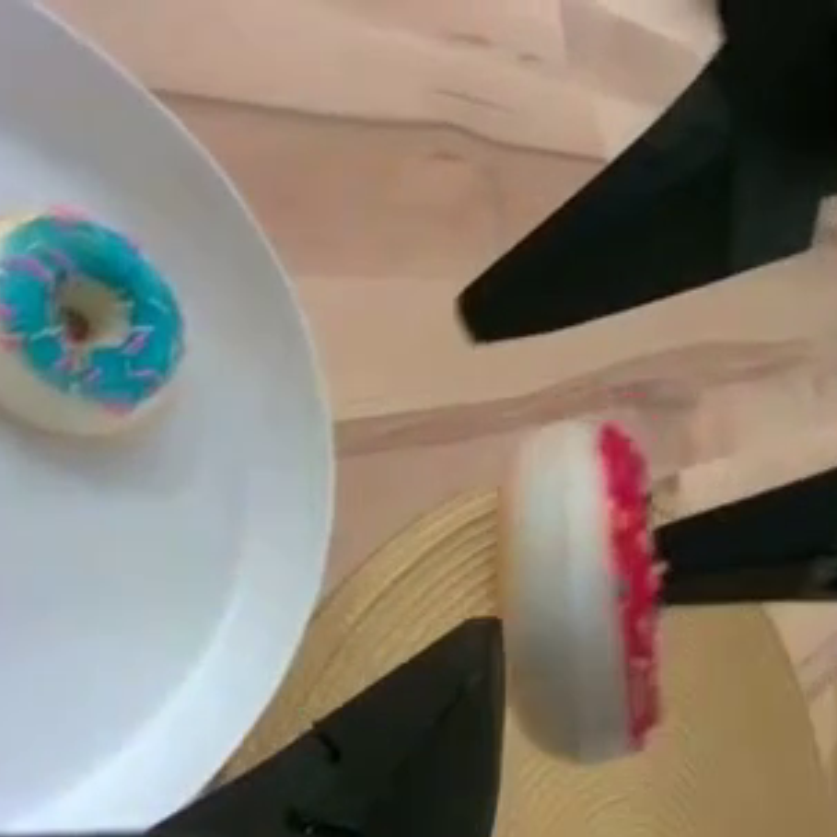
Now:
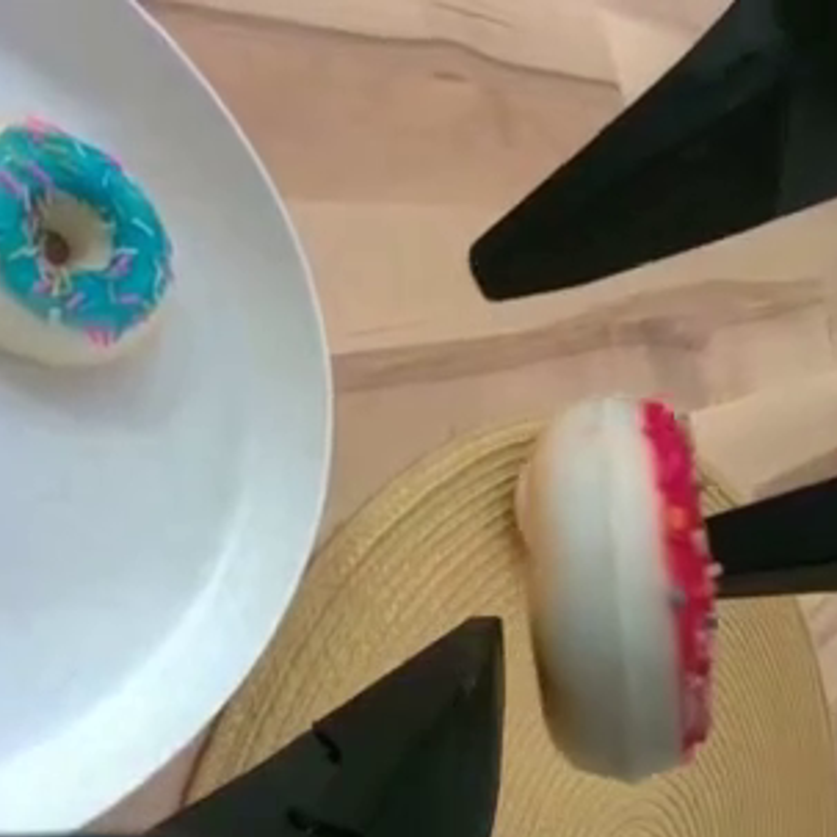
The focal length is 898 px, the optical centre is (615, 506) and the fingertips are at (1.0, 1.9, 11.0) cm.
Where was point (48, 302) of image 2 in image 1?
[69, 377]
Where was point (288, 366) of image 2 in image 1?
[291, 428]
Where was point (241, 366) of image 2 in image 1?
[247, 430]
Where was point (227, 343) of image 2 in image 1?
[235, 411]
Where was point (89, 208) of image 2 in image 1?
[109, 289]
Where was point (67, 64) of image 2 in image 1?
[93, 157]
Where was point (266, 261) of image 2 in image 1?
[272, 333]
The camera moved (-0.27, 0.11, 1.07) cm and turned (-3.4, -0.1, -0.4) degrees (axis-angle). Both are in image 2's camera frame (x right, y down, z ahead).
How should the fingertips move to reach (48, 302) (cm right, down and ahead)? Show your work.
Match in image 1: (69, 377)
Lens distortion: small
With the camera's turn undone = (69, 377) rotated by (3.4, 0.1, 0.4) degrees = (67, 318)
Disparity in x = 67 - 48 = 19 px
Pixels from centre = 67 - 615 = -548 px
Depth = (focal length * move right - pixels from centre * move ahead) / disparity = (898 * (-0.27) - (-548) * 1.07) / 19 = (-242.46 - (-586.36)) / 19 = 343.9 / 19 = 18.1 cm
Right of the camera ~ -11.6 cm
Down from the camera ~ -4.2 cm
Offset = (right, down, depth) - fingertips = (-11.6, -4.2, 18.1) - (1.0, 1.9, 11.0) = (-12.6, -6.1, 7.1) cm
Between the fingers? no
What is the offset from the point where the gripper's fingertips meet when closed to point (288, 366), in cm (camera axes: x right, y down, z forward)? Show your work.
Match in image 1: (291, 428)
Lens distortion: small
With the camera's turn undone = (291, 428) rotated by (3.4, 0.1, 0.4) degrees = (291, 372)
Disparity in y = 372 - 366 = 6 px, too small to triangulate
Depth ~ 22.4 cm
Right of the camera = (x - centre x) * depth / focal length = (288 - 615) * 22.4 / 898 = -8.2 cm
Down from the camera = (y - centre y) * depth / focal length = (366 - 506) * 22.4 / 898 = -3.5 cm
Offset = (right, down, depth) - fingertips = (-8.2, -3.5, 22.4) - (1.0, 1.9, 11.0) = (-9.2, -5.4, 11.4) cm
Between the fingers? no
